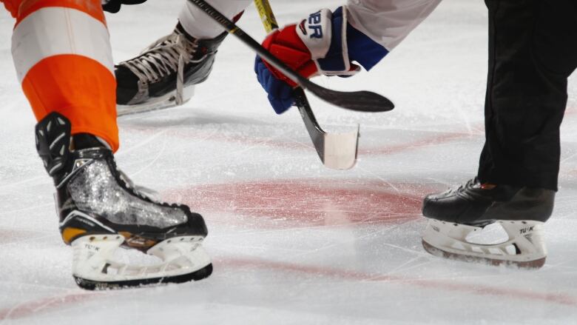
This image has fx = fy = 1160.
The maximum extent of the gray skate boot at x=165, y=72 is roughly 0.4 metres.
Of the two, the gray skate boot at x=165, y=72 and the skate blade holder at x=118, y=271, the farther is the gray skate boot.
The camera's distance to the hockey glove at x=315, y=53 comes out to 2.9 metres.
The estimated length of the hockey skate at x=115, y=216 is 0.4 metres.
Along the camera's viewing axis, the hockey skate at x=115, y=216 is 2.1 metres out.
